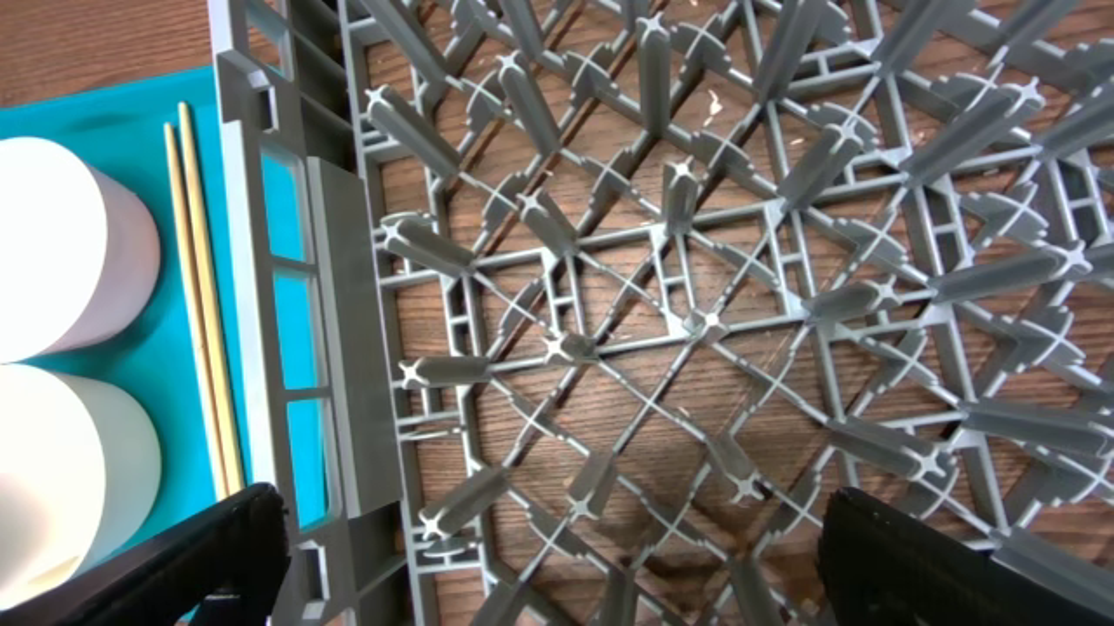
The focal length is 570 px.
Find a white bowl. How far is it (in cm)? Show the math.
Location: (79, 235)
Endpoints: (80, 160), (80, 345)
Size in pixels = 345 - 160 = 185 px
Physical size ≈ 9.8 cm
Distance from the camera = focal length * physical size / size in pixels = 570 * 9.8 / 185 = 30.2 cm
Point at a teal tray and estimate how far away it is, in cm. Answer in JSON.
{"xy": [101, 122], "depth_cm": 34.9}
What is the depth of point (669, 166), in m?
0.191
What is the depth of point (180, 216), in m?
0.328
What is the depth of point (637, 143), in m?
0.271
